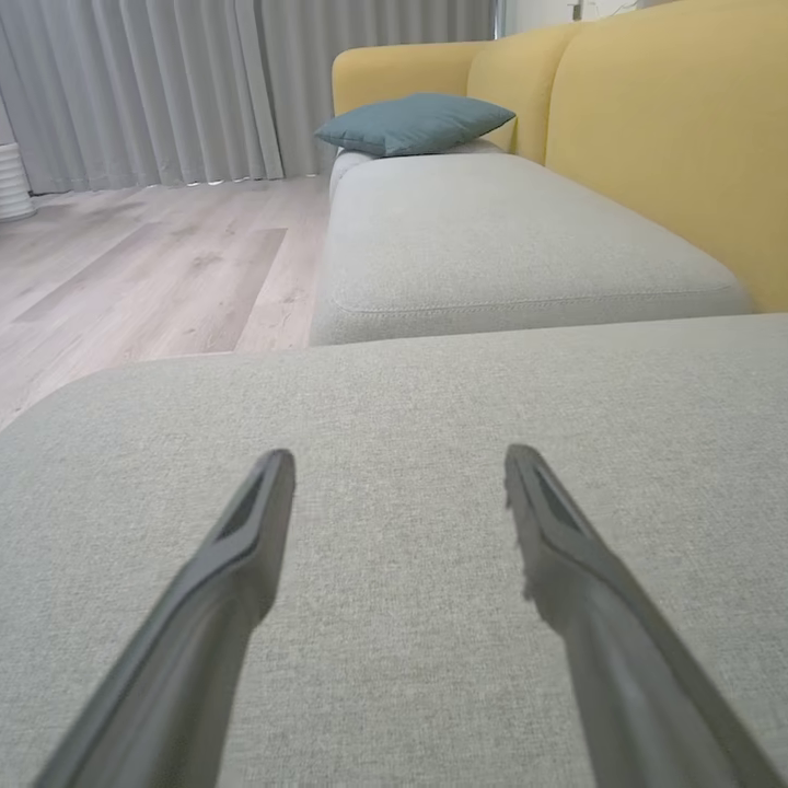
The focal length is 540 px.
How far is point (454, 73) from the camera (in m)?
2.488
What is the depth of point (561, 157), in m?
1.382
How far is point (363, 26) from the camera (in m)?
3.145
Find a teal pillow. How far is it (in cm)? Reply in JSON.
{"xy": [413, 122], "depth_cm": 158.0}
